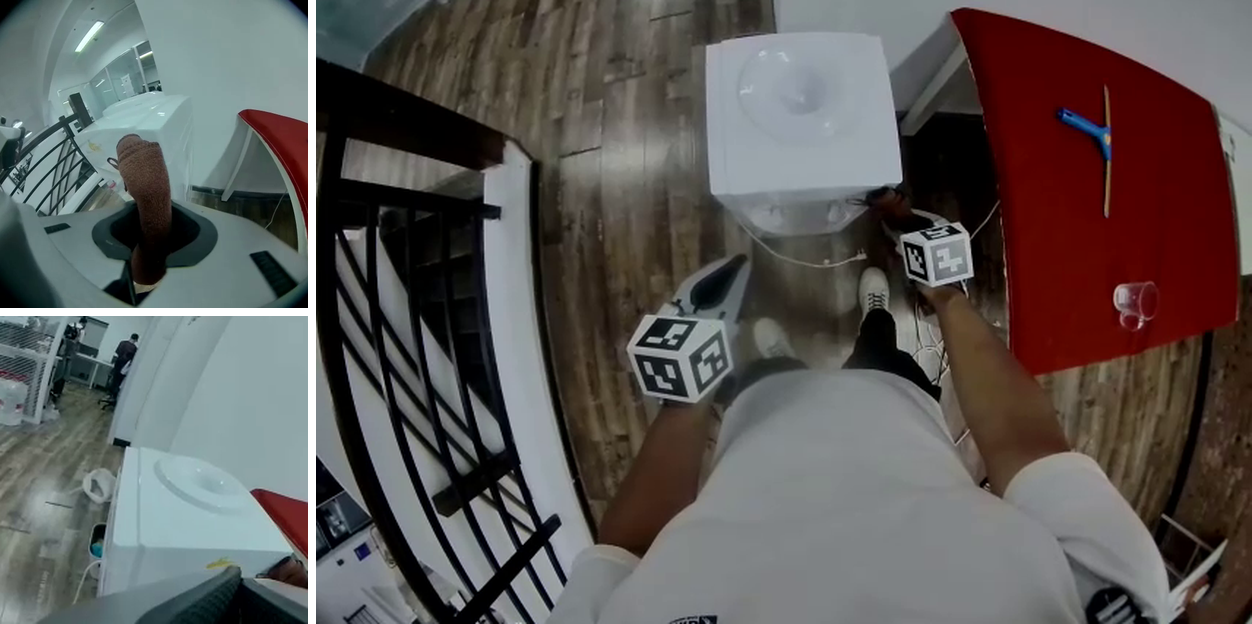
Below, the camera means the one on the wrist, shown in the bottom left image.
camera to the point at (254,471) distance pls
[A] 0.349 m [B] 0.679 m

B

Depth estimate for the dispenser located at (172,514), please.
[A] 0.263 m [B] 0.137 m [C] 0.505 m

A

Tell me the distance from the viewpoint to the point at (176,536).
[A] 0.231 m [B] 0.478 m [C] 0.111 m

A

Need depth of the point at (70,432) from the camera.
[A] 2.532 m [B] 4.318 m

A

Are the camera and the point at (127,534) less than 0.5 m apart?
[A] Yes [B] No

A

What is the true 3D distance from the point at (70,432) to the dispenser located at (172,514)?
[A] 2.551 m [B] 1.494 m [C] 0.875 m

A

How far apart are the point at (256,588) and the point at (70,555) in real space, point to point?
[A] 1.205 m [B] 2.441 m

A

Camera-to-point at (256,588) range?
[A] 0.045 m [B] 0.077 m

B

